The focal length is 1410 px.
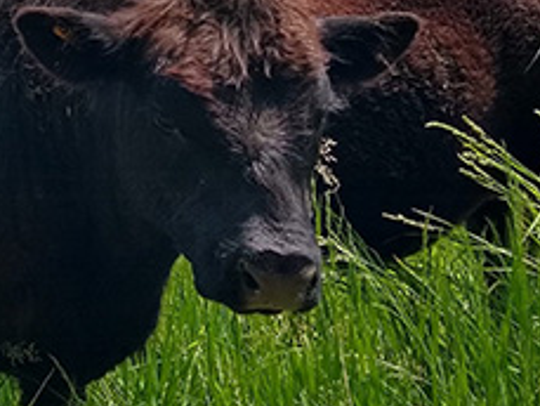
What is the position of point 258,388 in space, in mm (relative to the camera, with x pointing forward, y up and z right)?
(3765, -486, -35)

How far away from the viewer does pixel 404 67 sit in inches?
212

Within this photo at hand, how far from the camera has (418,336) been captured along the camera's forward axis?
3.84 metres

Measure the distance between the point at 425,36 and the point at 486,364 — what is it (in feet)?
6.88

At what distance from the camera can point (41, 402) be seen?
3.91 m

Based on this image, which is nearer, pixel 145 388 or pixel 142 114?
pixel 142 114

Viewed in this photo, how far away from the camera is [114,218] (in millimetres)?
3526

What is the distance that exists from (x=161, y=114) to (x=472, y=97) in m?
2.49

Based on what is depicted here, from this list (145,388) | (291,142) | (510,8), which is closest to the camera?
(291,142)

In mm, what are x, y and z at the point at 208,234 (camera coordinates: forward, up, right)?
(3108, -70, -135)

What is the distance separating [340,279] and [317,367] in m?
0.64

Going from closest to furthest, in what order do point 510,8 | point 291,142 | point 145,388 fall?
point 291,142 < point 145,388 < point 510,8

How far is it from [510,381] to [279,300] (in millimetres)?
969

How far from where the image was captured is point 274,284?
9.73ft

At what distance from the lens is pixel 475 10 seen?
568cm

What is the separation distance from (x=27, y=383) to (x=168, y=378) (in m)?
0.45

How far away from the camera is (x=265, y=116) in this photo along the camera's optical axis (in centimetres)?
323

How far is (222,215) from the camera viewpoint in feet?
10.2

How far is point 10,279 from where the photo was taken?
3.42 meters

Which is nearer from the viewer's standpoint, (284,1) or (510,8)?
(284,1)

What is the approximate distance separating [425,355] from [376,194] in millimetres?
1664

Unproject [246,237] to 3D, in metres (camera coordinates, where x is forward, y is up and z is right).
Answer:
(3.02, -0.07, -0.05)
